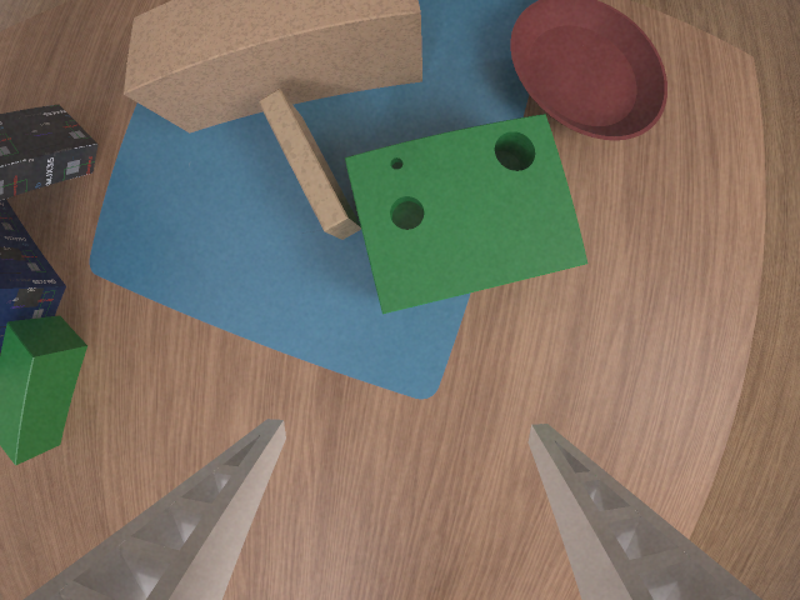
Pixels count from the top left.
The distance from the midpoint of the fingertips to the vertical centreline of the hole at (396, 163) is 3.5 inches.
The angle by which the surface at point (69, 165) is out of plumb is 0 degrees.
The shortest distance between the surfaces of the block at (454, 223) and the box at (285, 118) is 0.2 inches.
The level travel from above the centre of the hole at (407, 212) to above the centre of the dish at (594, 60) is 5.6 inches.
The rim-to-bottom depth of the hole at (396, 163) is 0.3 inches.
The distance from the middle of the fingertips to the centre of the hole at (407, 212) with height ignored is 2.7 inches.
